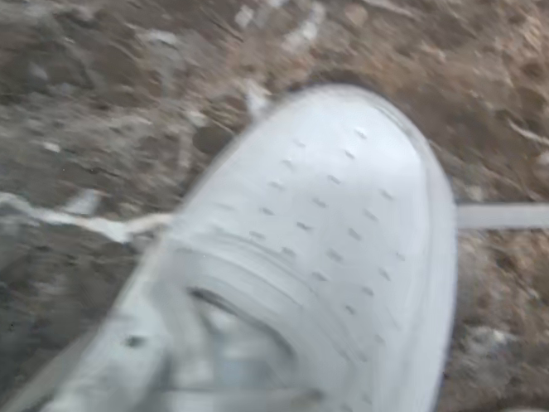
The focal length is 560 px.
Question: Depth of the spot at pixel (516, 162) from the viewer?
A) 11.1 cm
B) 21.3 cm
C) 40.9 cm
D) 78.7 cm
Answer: B

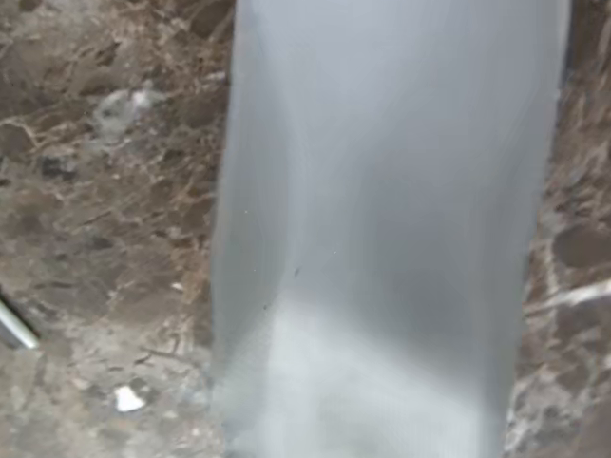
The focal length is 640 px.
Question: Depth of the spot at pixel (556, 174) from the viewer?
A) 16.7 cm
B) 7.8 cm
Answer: A

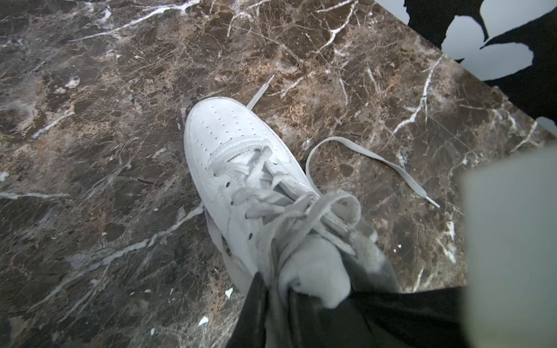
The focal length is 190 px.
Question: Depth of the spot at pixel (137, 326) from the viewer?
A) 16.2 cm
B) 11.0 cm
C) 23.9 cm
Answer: A

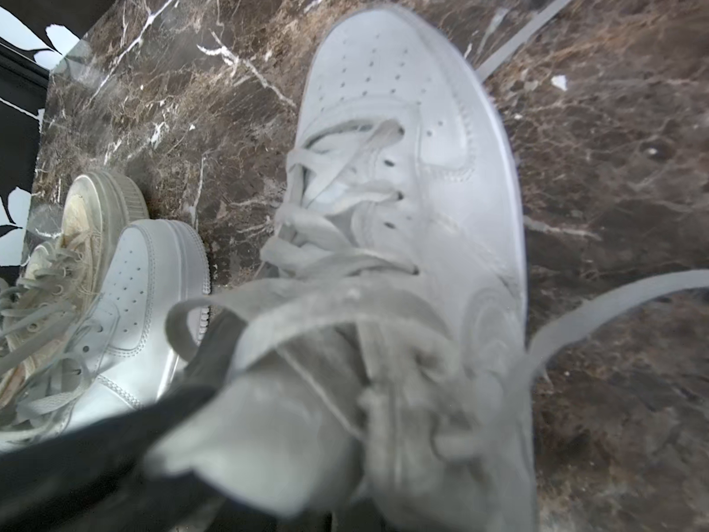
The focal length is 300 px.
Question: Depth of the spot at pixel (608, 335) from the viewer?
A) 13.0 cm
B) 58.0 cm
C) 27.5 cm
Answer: A

